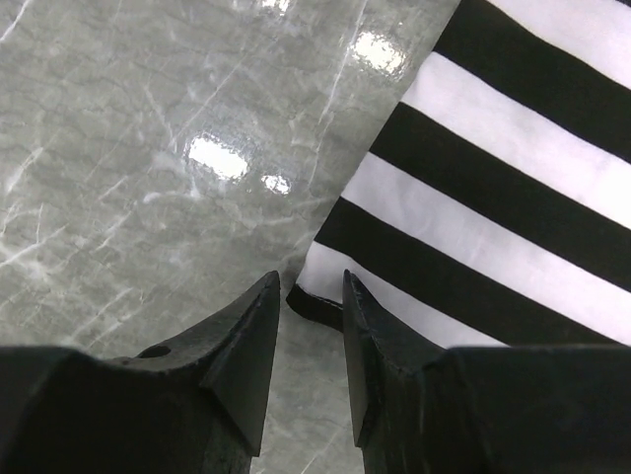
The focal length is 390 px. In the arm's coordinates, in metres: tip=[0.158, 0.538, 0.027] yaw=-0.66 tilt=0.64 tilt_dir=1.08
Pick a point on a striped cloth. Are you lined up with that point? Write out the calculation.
Striped cloth: pixel (480, 219)
Spot straight below the gripper: (312, 277)
Gap right in the picture ≈ 0.063 m
Gap up in the picture ≈ 0.025 m
Picture right, in the arm's axes = (cos(yaw), sin(yaw)) = (cos(-0.66), sin(-0.66)) = (0.790, -0.613)
Picture up, in the arm's axes = (-sin(yaw), cos(yaw)) = (0.613, 0.790)
Move = gap right * picture right + gap up * picture up = 0.063 * (0.790, -0.613) + 0.025 * (0.613, 0.790) = (0.065, -0.019) m
New position = tip + move = (0.158, 0.538) + (0.065, -0.019) = (0.223, 0.519) m
Distance to move = sqrt(0.065^2 + (-0.019)^2) = 0.068 m
Lined up (within 0.02 m)? 0.068 >= 0.02, so no
